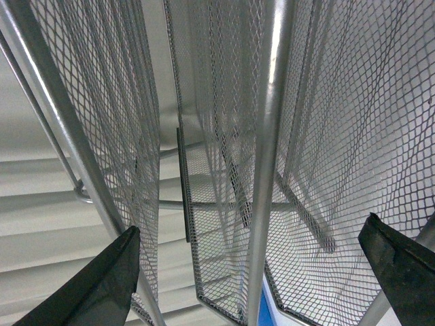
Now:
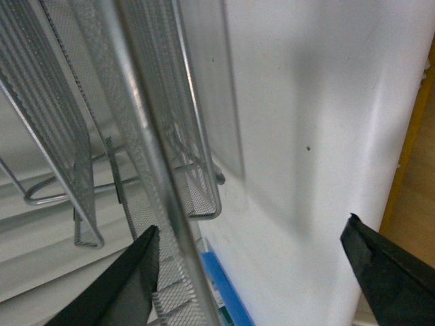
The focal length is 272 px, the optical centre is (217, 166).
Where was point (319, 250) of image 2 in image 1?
out of view
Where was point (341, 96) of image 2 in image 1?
out of view
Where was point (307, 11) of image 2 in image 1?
out of view
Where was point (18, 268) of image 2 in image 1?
[59, 243]
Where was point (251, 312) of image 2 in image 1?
out of view
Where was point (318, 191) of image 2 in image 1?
out of view
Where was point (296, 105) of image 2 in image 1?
out of view
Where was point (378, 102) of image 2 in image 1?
out of view
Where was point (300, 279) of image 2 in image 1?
out of view
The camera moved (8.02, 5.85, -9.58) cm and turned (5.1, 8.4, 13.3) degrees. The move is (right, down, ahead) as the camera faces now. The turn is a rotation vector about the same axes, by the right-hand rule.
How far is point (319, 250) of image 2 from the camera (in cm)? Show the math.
Same point in image 1: out of view, so can't triangulate
Depth ≈ 19.9 cm
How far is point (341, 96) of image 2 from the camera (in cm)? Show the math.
Same point in image 1: out of view, so can't triangulate
Depth ≈ 13.1 cm
